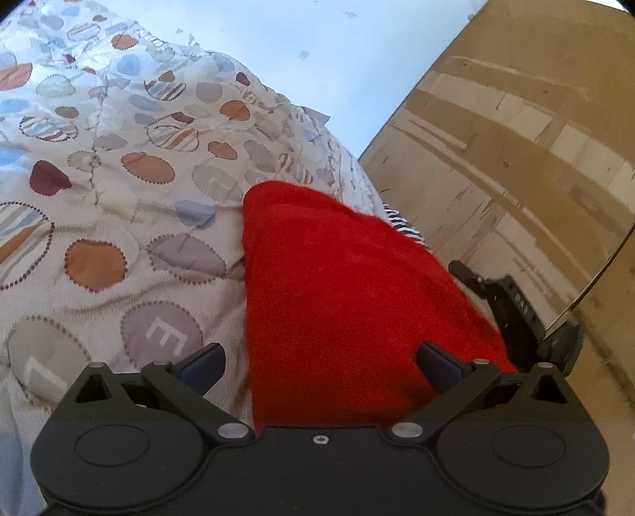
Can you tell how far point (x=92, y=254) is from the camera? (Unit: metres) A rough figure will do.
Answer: 0.16 m.
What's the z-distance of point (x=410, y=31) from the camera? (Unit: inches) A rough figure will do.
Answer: 45 in.
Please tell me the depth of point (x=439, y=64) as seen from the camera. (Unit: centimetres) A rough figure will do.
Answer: 125 cm.
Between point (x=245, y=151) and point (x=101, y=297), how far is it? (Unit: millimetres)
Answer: 345 mm.
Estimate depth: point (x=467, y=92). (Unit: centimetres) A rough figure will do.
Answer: 106 cm.
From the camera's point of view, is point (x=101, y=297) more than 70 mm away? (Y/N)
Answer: Y.
